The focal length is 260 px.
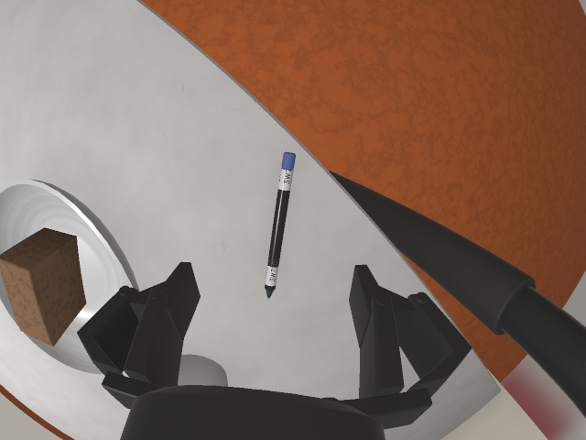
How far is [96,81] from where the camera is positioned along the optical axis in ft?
0.393

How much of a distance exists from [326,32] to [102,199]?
1.120m

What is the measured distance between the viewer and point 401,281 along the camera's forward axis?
0.203 meters

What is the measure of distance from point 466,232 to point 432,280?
1.193ft

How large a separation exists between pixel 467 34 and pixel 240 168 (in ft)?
5.369

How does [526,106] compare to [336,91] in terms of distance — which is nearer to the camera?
[336,91]

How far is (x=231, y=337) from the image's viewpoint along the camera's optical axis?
0.194m

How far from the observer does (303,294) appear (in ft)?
0.625

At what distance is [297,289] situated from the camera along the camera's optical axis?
18.8 cm

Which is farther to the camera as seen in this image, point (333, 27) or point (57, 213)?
point (333, 27)

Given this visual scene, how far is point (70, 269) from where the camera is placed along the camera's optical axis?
0.450ft

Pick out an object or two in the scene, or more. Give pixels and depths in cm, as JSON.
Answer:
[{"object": "box", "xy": [44, 283], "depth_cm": 10.5}, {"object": "bowl", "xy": [93, 258], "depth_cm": 15.2}, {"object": "pen", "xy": [279, 221], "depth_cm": 16.2}]

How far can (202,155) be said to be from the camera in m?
0.149

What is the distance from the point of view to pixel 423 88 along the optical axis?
103.0 cm

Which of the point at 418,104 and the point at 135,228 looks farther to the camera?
the point at 418,104

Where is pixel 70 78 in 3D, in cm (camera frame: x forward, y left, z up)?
(11.4, 15.6, 9.9)

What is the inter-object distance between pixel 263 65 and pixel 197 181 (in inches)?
38.11

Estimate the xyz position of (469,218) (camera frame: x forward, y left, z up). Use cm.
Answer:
(130.1, -105.2, 0.8)
